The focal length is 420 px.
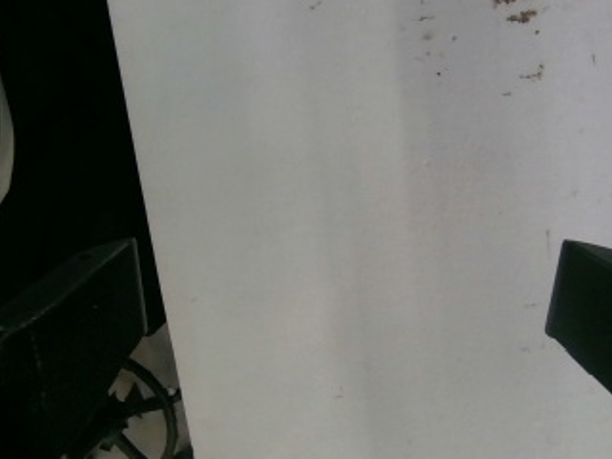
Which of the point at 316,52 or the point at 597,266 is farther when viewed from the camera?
the point at 316,52

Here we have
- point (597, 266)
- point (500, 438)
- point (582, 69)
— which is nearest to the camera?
point (597, 266)

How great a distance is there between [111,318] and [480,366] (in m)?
0.234

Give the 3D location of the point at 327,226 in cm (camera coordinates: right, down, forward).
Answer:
(1.3, -0.2, 25.0)

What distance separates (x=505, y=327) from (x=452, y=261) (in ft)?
0.172

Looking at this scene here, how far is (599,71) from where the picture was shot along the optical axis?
0.768ft

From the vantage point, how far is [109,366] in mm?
80

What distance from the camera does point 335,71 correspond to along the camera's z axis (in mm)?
242

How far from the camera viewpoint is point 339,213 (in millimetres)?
249

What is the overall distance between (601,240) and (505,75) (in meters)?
0.111

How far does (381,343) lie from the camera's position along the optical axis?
255mm

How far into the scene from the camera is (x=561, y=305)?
0.093 metres

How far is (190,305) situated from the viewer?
0.851 feet

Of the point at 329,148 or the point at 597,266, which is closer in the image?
the point at 597,266

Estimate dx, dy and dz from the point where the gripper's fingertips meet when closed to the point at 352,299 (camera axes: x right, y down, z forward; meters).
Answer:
(0.020, 0.034, 0.141)

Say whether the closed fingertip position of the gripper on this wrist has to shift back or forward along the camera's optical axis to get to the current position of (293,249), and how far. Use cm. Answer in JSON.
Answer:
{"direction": "forward", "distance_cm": 14.0}

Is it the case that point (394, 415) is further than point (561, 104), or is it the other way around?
point (394, 415)

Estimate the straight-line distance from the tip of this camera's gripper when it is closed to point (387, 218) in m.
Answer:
0.142

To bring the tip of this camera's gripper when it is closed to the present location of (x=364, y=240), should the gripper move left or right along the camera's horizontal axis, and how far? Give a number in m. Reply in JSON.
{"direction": "right", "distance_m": 0.026}

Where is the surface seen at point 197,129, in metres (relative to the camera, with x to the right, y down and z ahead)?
(-0.065, -0.060, 0.249)

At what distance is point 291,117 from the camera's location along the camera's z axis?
0.806 ft

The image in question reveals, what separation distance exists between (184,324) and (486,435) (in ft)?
0.657

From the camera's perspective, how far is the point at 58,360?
0.217 feet

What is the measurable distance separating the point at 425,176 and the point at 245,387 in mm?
171

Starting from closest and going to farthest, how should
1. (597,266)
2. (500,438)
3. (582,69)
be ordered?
(597,266) → (582,69) → (500,438)

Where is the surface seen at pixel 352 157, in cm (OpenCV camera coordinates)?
(2.8, -4.2, 24.6)

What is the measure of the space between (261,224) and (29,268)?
0.228 m
